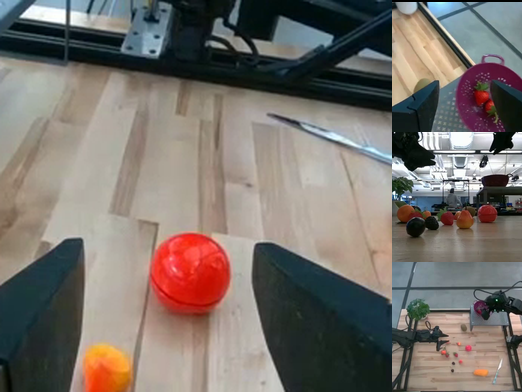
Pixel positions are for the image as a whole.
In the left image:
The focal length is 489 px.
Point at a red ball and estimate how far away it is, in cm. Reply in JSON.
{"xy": [189, 271], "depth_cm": 31.4}
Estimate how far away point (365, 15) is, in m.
0.727
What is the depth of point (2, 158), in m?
0.452
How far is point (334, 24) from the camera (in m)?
0.768
